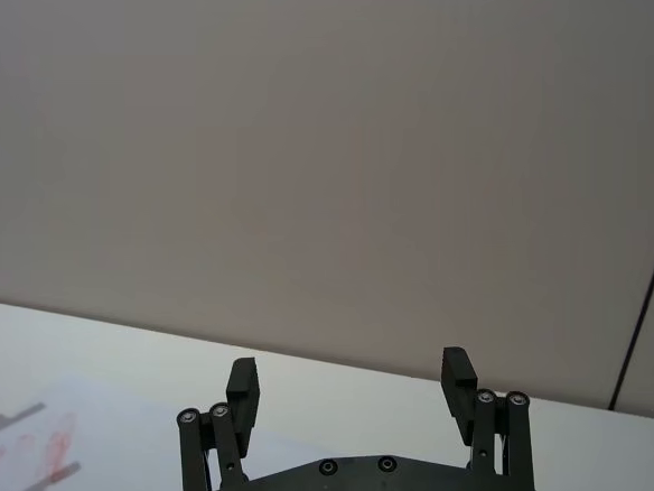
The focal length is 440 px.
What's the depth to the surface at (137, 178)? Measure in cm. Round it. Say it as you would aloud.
Forty-four centimetres

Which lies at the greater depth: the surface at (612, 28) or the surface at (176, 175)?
The surface at (176, 175)

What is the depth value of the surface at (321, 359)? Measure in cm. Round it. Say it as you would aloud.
Forty-seven centimetres

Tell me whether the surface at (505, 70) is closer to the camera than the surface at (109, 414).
Yes

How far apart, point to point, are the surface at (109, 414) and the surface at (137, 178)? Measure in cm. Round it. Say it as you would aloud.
Twenty-two centimetres

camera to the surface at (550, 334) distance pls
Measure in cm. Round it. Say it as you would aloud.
Thirty-nine centimetres

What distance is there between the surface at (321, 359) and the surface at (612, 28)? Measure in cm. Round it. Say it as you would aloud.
Thirty-eight centimetres

